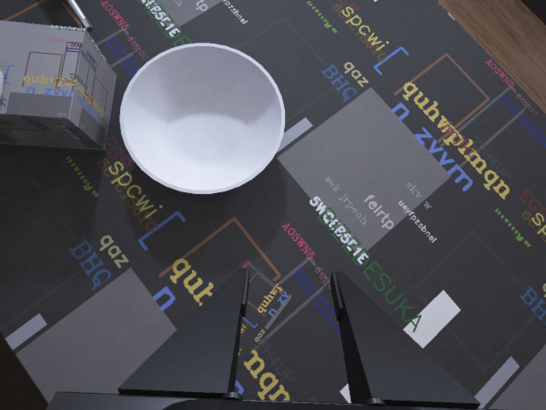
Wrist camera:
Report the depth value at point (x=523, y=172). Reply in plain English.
I'd say 13 in.
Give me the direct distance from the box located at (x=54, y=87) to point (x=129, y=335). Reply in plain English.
I'd say 8 in.
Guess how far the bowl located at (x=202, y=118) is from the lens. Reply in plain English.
About 12 in from the camera.
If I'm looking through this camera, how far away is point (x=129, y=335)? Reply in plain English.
Around 10 in.
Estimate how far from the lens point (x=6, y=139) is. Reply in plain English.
Point (x=6, y=139) sits about 11 in away.
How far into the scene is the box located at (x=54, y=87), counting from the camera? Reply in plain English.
I'd estimate 9 in.
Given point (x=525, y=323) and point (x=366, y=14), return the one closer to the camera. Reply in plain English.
That would be point (x=525, y=323).
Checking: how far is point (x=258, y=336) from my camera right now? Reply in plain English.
Its depth is about 11 in.
